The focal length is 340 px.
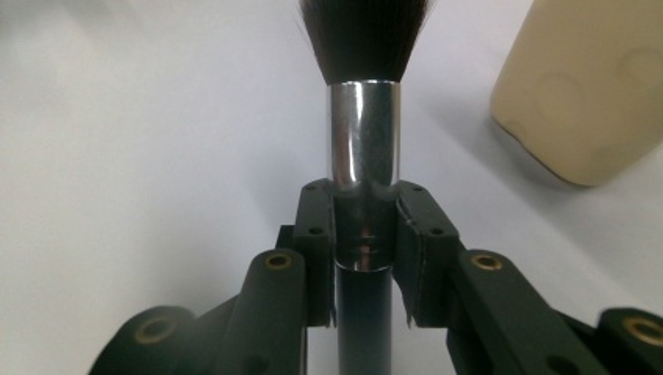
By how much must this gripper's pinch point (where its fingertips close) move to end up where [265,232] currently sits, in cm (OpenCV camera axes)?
(-4.5, 1.8, 7.5)

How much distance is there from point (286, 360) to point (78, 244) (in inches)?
7.80

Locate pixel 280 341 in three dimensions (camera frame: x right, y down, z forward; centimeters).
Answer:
(-0.7, 2.2, 4.9)

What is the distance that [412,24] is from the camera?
0.07m

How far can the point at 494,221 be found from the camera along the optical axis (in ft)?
0.60

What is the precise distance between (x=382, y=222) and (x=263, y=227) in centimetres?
12.0

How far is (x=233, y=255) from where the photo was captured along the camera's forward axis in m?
0.18

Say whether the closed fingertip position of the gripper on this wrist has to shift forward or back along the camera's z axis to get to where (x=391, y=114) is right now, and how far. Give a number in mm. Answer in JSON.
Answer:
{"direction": "back", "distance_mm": 37}

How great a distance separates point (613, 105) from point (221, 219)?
0.20m

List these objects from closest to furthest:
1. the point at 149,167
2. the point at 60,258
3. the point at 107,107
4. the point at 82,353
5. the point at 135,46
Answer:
1. the point at 82,353
2. the point at 60,258
3. the point at 149,167
4. the point at 107,107
5. the point at 135,46

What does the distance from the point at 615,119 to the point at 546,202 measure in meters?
0.06

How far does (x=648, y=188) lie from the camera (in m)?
0.19

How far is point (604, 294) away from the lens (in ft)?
0.53

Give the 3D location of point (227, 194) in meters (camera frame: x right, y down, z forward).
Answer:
(-0.061, 0.005, 0.201)

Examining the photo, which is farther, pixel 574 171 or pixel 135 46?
pixel 135 46

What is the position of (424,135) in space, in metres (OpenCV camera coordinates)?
(0.059, -0.033, 0.215)

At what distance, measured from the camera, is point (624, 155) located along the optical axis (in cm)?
16.0

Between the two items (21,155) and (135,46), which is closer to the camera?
(21,155)

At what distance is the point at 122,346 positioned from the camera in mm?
50

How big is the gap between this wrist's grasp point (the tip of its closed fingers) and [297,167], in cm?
10.1

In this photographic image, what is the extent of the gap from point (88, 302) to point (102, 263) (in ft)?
0.07

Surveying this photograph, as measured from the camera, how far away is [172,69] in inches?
10.25

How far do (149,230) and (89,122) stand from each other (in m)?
0.11

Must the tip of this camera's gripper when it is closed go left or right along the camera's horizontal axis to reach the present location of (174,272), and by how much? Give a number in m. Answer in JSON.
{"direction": "left", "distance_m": 0.091}

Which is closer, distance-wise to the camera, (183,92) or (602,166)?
(602,166)

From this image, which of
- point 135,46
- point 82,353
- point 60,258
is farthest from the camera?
point 135,46

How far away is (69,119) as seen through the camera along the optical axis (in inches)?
9.44
